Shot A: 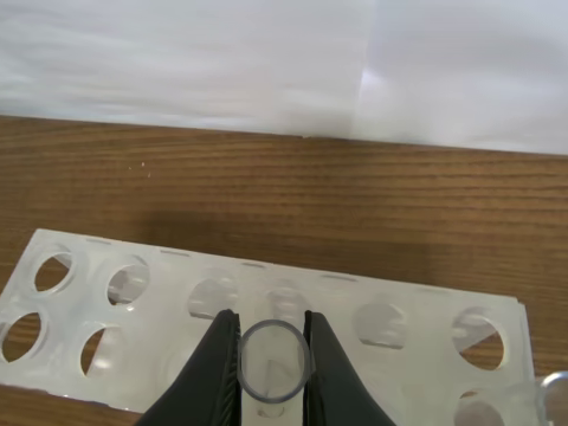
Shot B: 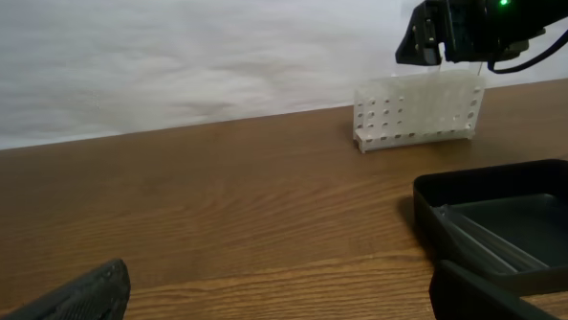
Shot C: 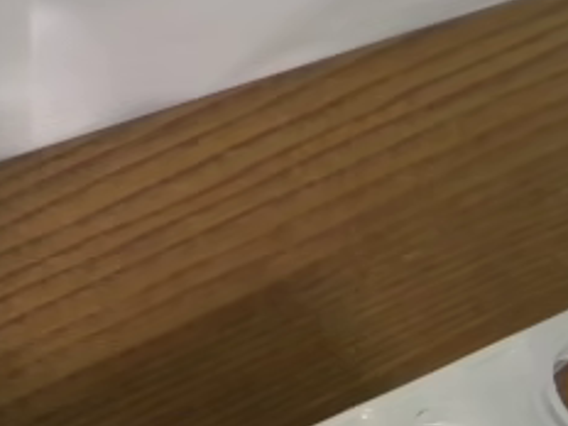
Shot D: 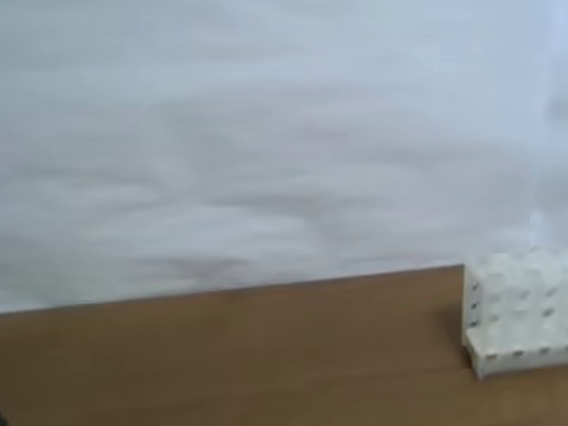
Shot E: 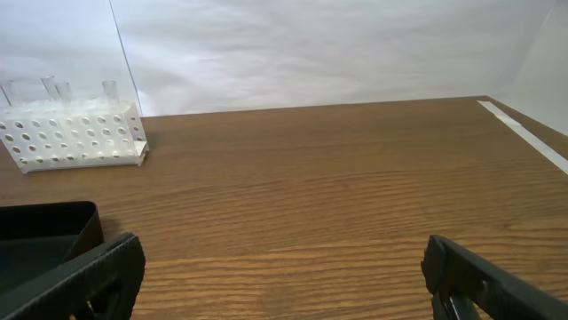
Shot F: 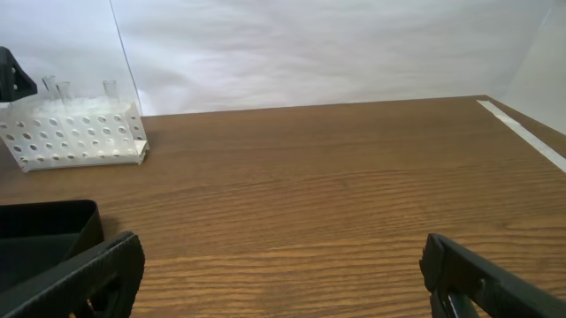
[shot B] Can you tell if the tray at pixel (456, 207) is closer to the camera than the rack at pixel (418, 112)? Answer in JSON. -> {"value": true}
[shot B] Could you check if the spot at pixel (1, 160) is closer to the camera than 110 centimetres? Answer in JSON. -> {"value": true}
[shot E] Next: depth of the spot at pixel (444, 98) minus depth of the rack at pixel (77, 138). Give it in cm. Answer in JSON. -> {"value_cm": 23.9}
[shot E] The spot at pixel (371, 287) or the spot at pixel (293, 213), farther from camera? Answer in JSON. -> {"value": "spot at pixel (293, 213)"}
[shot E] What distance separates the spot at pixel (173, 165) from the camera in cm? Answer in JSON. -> {"value_cm": 45.4}
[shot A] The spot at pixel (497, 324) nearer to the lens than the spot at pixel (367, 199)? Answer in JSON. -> {"value": true}
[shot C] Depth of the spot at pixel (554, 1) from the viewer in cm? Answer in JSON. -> {"value_cm": 37.0}
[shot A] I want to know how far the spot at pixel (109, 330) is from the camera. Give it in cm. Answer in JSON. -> {"value_cm": 13.0}
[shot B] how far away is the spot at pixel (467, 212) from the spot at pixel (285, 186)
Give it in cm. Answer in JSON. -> {"value_cm": 21.5}
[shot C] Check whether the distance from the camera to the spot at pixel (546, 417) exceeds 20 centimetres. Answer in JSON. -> {"value": false}
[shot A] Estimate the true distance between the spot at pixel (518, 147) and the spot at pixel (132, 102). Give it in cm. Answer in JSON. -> {"value_cm": 27.8}
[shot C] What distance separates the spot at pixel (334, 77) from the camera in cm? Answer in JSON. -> {"value_cm": 31.5}
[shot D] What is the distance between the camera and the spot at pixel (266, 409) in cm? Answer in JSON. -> {"value_cm": 47.7}
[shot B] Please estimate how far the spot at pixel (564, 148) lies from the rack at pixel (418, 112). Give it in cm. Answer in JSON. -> {"value_cm": 20.5}
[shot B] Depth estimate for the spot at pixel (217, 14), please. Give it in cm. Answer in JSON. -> {"value_cm": 53.5}
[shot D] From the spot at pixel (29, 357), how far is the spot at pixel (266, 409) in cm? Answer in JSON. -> {"value_cm": 26.4}
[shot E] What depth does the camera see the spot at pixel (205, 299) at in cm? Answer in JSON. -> {"value_cm": 26.2}
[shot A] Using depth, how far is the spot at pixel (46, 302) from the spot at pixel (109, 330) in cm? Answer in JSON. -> {"value_cm": 2.7}
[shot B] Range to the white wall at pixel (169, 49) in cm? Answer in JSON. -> {"value_cm": 55.5}
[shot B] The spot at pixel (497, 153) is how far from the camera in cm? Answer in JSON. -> {"value_cm": 44.3}
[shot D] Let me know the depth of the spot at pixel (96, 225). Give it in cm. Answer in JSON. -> {"value_cm": 62.9}
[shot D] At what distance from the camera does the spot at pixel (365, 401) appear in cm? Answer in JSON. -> {"value_cm": 47.1}
